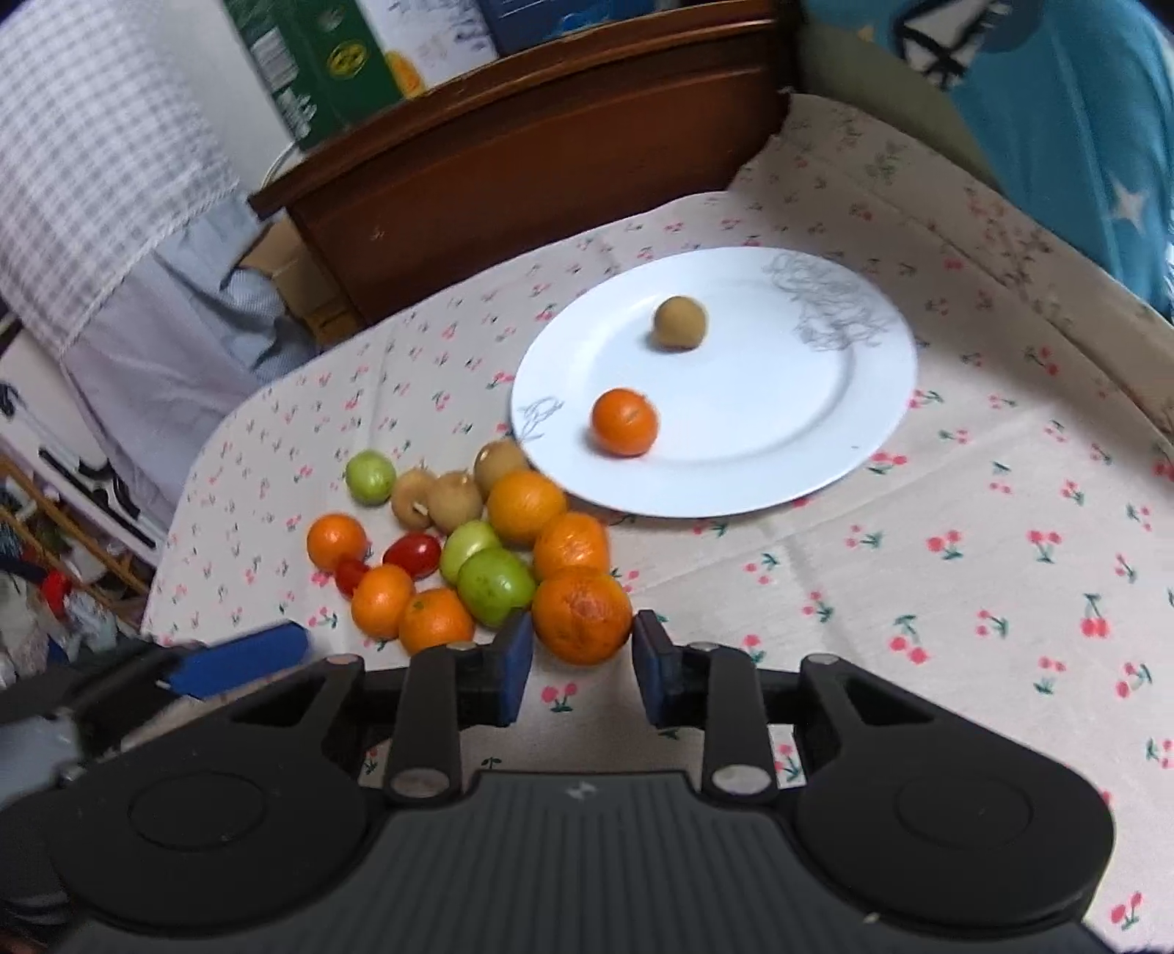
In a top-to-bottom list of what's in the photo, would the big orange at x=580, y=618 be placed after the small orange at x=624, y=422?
Yes

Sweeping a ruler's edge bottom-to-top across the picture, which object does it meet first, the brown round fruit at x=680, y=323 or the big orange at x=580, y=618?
The big orange

